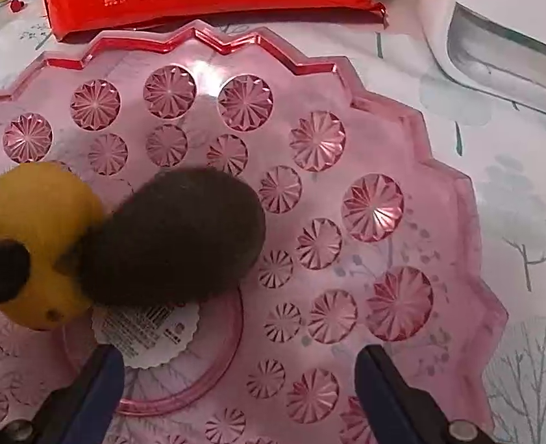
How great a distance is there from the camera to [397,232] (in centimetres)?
15.6

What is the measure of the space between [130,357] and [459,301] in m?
0.143

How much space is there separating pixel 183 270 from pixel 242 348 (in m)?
0.056

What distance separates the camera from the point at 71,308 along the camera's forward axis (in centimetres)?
13.9

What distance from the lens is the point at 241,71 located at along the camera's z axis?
0.199 meters

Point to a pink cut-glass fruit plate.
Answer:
[433, 214]

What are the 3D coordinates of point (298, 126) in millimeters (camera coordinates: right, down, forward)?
(13, -47, 191)

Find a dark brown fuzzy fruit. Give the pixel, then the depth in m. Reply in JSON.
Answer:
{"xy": [173, 237], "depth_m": 0.134}

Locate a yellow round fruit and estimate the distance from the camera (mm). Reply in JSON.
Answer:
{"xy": [30, 221], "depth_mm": 123}

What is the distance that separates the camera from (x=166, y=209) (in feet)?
0.443

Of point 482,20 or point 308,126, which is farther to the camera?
point 482,20

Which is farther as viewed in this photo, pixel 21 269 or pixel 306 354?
pixel 306 354

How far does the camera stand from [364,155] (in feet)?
0.565

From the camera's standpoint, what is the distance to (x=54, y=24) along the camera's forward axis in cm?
28.5

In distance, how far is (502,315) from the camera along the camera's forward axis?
0.113m

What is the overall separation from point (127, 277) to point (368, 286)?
9.4cm

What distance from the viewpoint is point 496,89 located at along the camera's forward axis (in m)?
0.274

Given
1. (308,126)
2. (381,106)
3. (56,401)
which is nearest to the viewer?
(56,401)

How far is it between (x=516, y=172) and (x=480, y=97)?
2.94 inches

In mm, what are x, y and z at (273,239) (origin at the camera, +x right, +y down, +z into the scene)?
(0, 8, 192)
